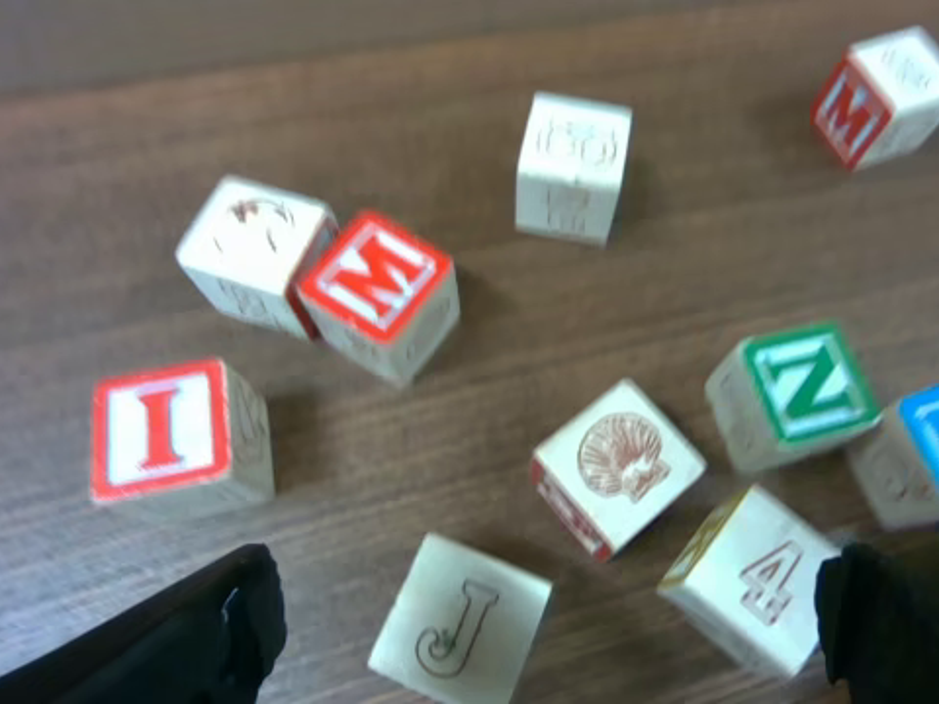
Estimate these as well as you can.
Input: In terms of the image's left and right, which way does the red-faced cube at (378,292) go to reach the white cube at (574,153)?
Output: right
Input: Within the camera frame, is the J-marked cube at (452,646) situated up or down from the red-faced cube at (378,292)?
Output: down
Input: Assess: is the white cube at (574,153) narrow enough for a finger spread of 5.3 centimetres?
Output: Yes.
